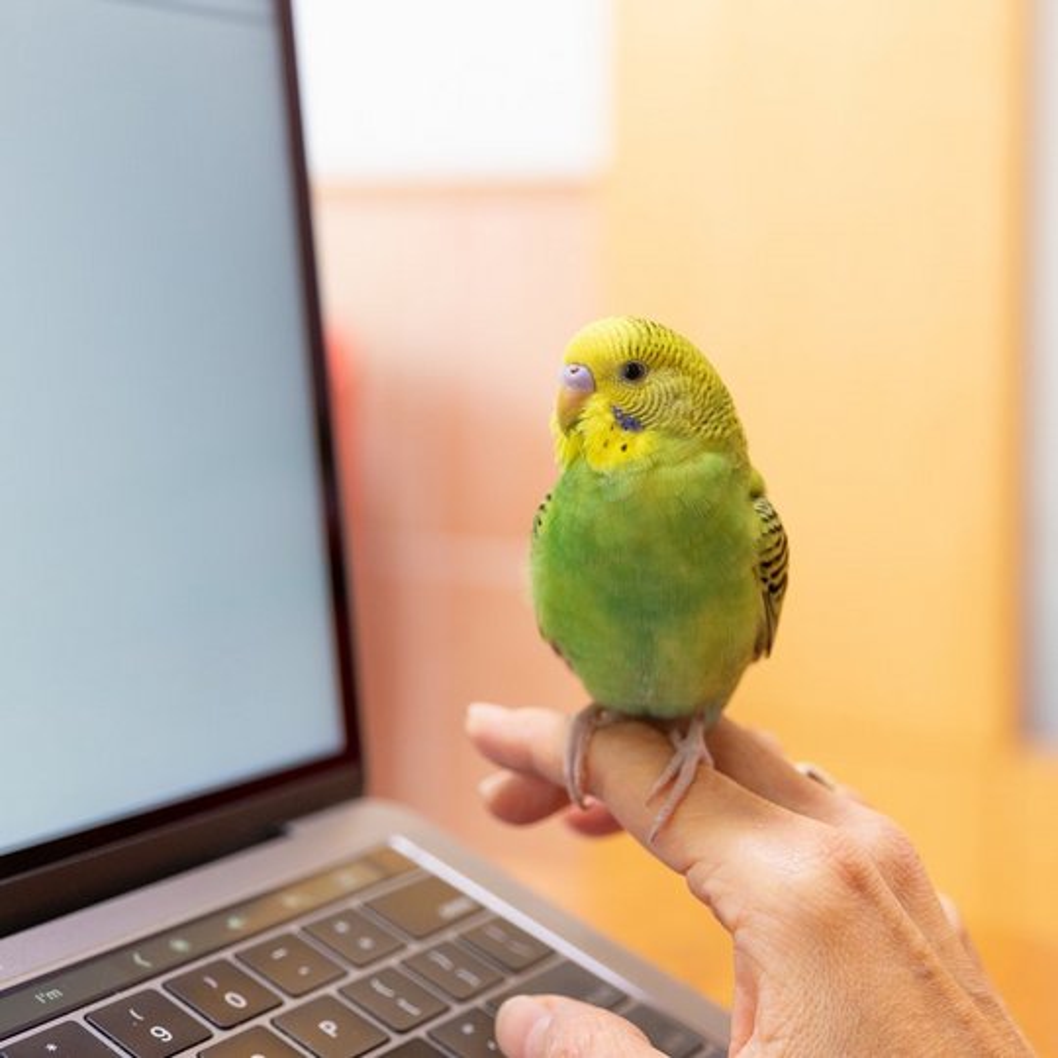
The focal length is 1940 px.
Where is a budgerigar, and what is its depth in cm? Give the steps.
Position in the image: (653, 541)
Endpoints: (641, 322), (653, 839)
Size in the image = sqrt((653 - 641)**2 + (839 - 322)**2) = 517 px
Actual size ~ 9.5 cm
Distance = focal length * actual size / size in the image = 1940 * 9.5 / 517 = 35.6 cm
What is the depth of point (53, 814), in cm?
38.1
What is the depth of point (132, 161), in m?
0.398
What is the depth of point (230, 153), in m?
0.419
